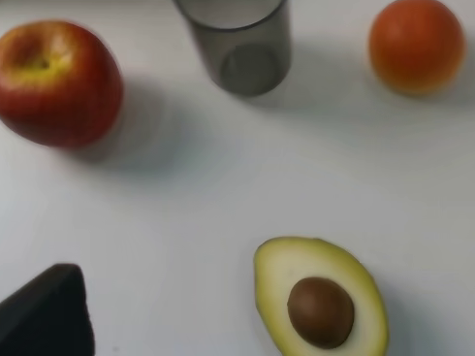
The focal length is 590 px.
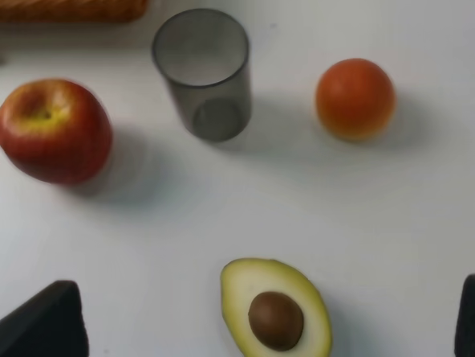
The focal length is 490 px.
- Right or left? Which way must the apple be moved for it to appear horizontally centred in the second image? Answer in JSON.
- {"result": "right"}
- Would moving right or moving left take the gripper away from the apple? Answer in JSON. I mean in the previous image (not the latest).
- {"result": "right"}
